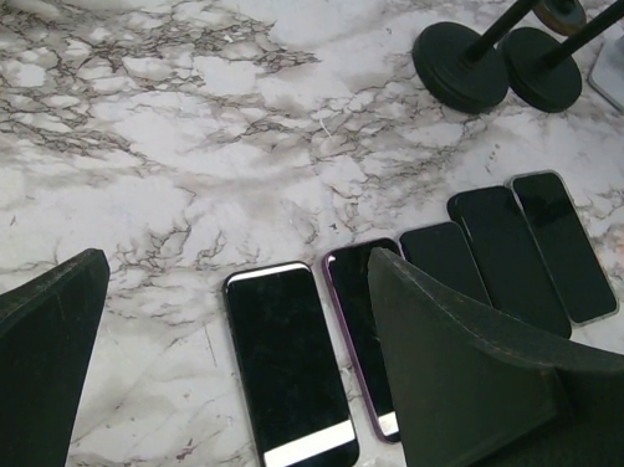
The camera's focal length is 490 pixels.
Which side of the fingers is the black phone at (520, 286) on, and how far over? right: 238 mm
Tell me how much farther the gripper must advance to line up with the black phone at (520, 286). 135 mm
